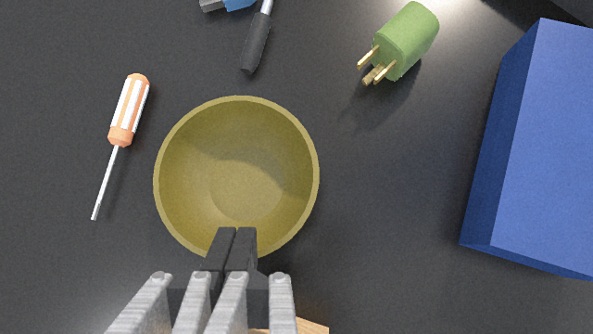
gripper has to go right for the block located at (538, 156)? yep
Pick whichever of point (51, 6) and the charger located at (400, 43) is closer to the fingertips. the charger located at (400, 43)
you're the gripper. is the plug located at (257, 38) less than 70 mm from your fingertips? nope
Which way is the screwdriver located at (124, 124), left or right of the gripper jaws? left
